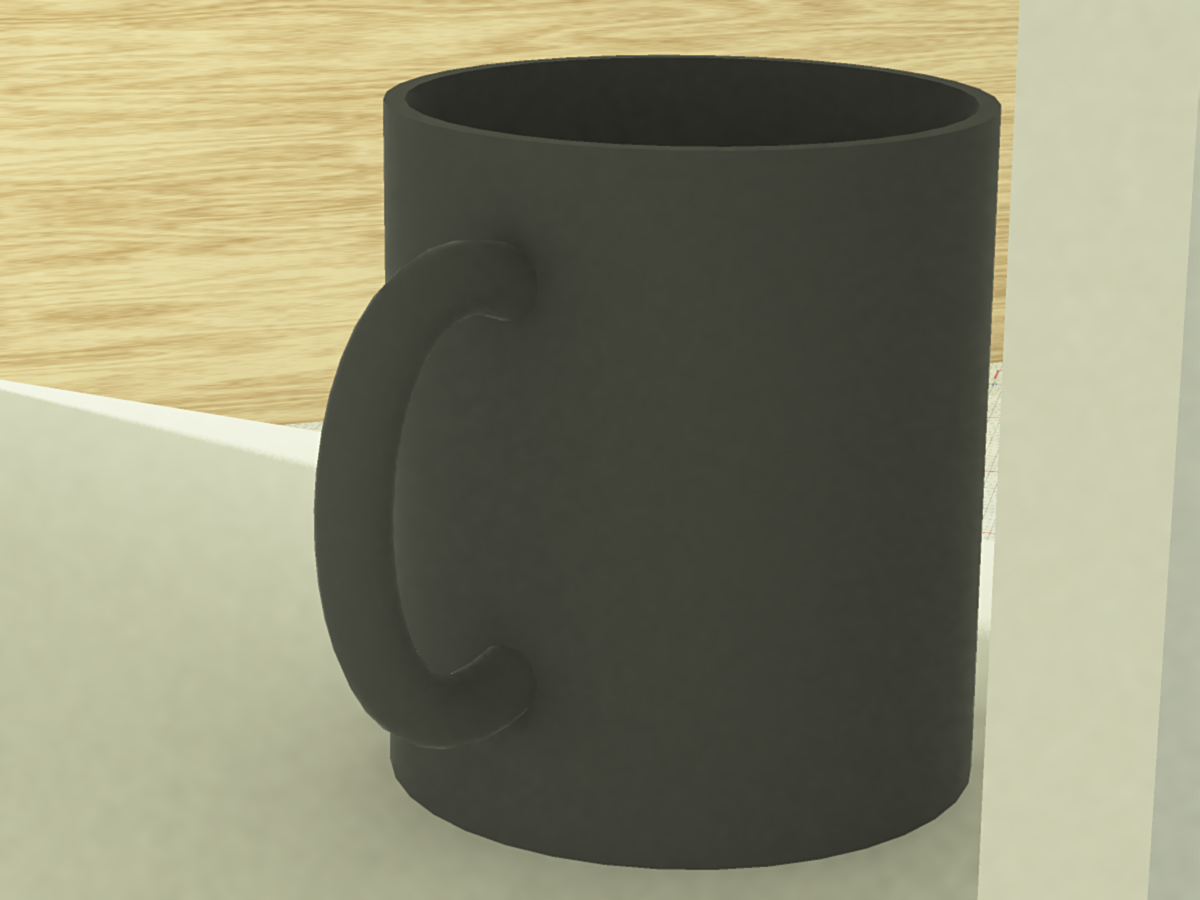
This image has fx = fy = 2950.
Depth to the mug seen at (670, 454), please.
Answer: Around 38.7 cm
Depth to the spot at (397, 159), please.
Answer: Around 40.5 cm
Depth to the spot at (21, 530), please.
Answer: Around 55.0 cm
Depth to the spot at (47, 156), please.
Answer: Around 412.1 cm
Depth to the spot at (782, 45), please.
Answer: Around 447.5 cm
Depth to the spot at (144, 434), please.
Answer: Around 61.5 cm
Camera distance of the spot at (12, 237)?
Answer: Around 413.3 cm
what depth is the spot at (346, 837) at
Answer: Around 41.2 cm
